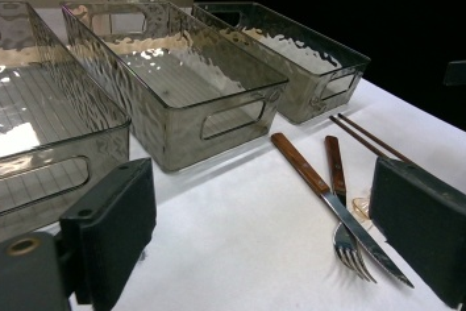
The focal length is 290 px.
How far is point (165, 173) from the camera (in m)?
0.278
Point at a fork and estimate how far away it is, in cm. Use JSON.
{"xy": [346, 248], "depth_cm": 25.2}
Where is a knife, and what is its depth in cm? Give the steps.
Location: (319, 186)
Edges: (274, 133), (399, 280)
Size in pixels = √((399 - 274)² + (280 - 133)²) = 193 px
Physical size ≈ 19.3 cm
Depth = focal length × physical size / size in pixels = 290 × 19.3 / 193 = 29.0 cm
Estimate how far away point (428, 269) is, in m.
0.073
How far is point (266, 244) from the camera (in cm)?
24.1
